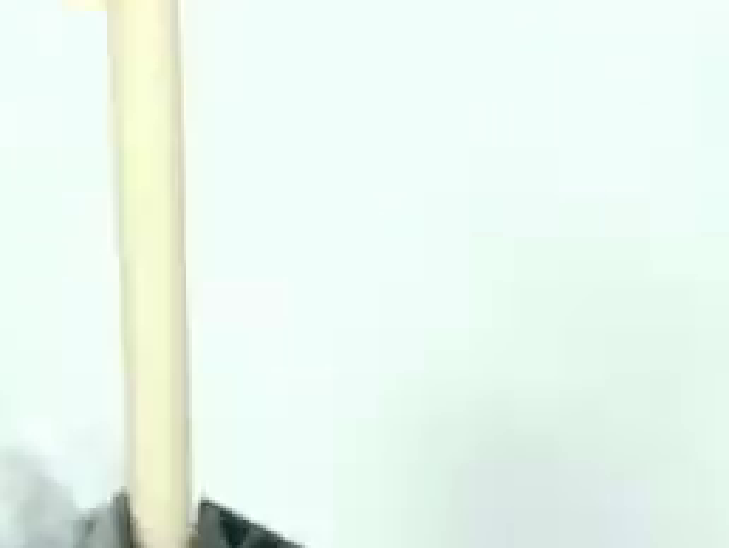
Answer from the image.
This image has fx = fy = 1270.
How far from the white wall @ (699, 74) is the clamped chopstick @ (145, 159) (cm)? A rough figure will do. 23
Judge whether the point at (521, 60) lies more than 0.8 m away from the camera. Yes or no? No.
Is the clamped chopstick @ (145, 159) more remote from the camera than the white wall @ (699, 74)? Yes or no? No.
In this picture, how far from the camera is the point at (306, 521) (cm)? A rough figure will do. 41
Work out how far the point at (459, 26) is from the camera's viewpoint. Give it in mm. 325
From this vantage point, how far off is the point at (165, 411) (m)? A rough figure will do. 0.13
